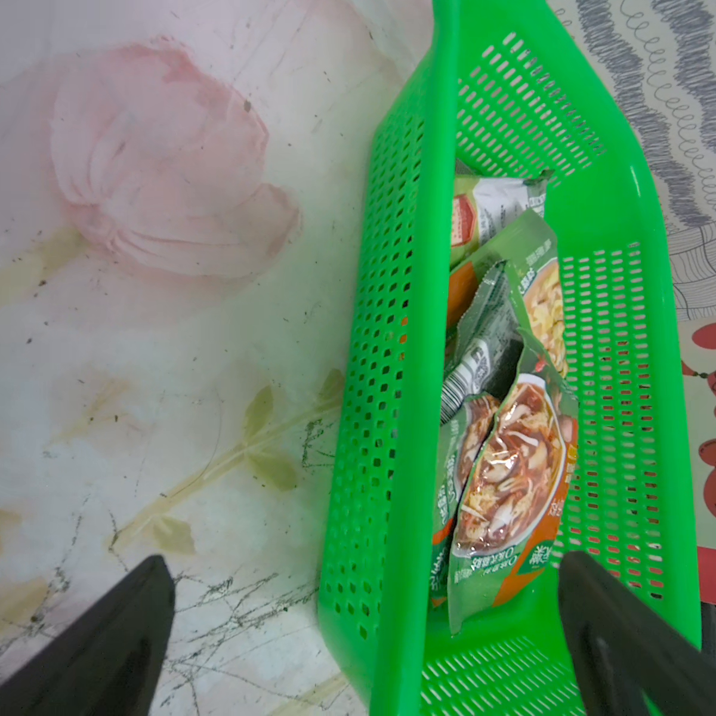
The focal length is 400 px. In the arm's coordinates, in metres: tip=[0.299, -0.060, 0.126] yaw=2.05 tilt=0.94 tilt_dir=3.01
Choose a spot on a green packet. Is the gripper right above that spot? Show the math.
Green packet: pixel (511, 508)
Going straight down, the gripper lands at: (216, 522)
Error right in the picture: about 0.149 m
Error up in the picture: about -0.001 m
Picture right, in the arm's axes = (cos(yaw), sin(yaw)) = (cos(2.05), sin(2.05)) = (-0.461, 0.887)
Picture up, in the arm's axes = (-sin(yaw), cos(yaw)) = (-0.887, -0.461)
Move = error right * picture right + error up * picture up = 0.149 * (-0.461, 0.887) + (-0.001) * (-0.887, -0.461) = (-0.068, 0.133) m
Goal = tip + move = (0.299, -0.060) + (-0.068, 0.133) = (0.231, 0.073) m
Length of the move = sqrt((-0.068)^2 + 0.133^2) = 0.149 m
Lined up (within 0.02 m)? 0.149 >= 0.02, so no
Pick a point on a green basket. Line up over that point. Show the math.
Green basket: pixel (502, 102)
Going straight down, the gripper lands at: (216, 522)
Error right in the picture: about 0.145 m
Error up in the picture: about 0.242 m
Picture right, in the arm's axes = (cos(yaw), sin(yaw)) = (cos(2.05), sin(2.05)) = (-0.461, 0.887)
Picture up, in the arm's axes = (-sin(yaw), cos(yaw)) = (-0.887, -0.461)
Move = error right * picture right + error up * picture up = 0.145 * (-0.461, 0.887) + 0.242 * (-0.887, -0.461) = (-0.281, 0.017) m
Goal = tip + move = (0.299, -0.060) + (-0.281, 0.017) = (0.018, -0.043) m
Length of the move = sqrt((-0.281)^2 + 0.017^2) = 0.282 m
Lined up before moving (within 0.02 m)? 0.282 >= 0.02, so no
